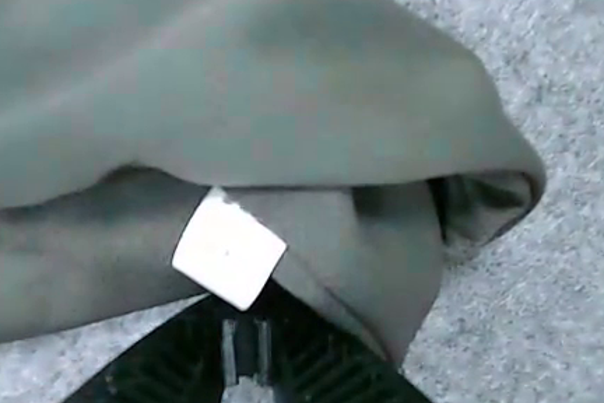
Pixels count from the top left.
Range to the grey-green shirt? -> about 12.1 cm
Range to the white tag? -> about 13.6 cm
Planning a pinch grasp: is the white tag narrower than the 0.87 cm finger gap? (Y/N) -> N
